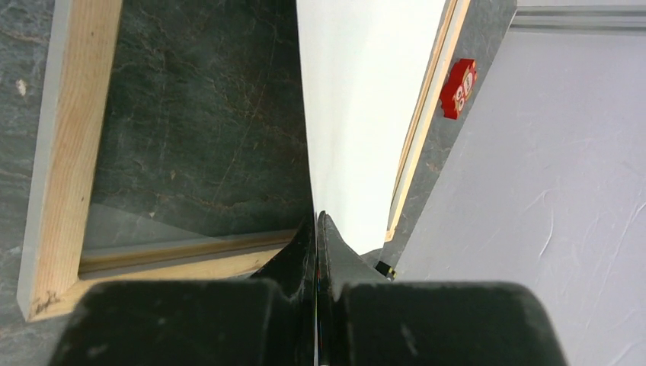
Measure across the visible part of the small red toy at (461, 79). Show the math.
Real size ≈ 7.7 cm
Opposite edges: (445, 116), (471, 59)
Apparent size = √((471 - 445)² + (116 - 59)²) = 63 px
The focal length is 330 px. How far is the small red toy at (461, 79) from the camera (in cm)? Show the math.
Distance = focal length · real size / apparent size = 330 · 7.7 / 63 = 40.3 cm
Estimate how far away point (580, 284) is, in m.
0.415
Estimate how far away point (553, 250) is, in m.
0.442
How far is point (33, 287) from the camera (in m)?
0.131
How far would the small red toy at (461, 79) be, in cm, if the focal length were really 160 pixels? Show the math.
Distance = focal length · real size / apparent size = 160 · 7.7 / 63 = 19.6 cm
